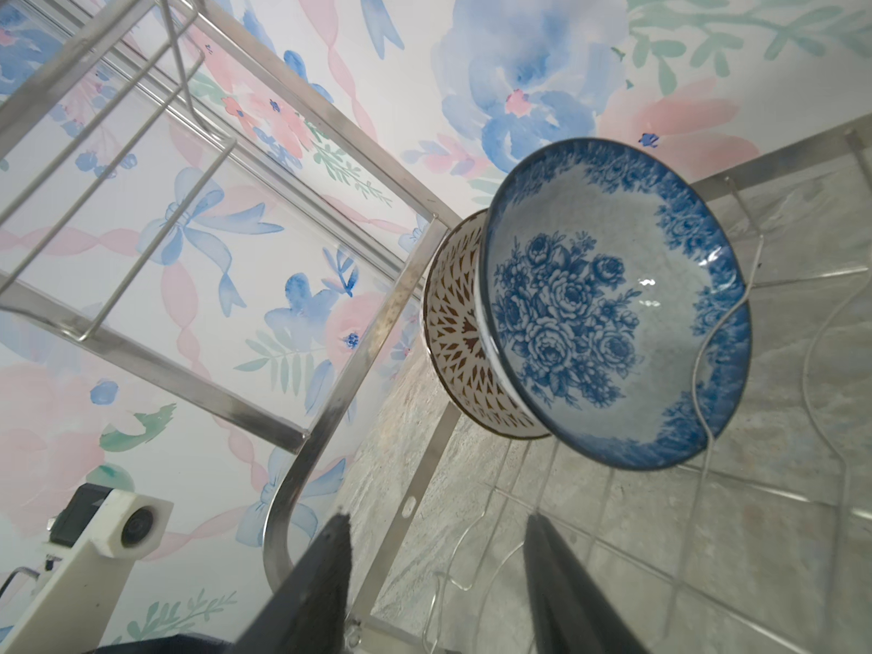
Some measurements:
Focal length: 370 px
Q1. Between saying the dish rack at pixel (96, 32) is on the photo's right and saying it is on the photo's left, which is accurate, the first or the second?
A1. The second

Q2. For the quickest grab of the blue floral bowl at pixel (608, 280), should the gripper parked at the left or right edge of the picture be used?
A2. Right

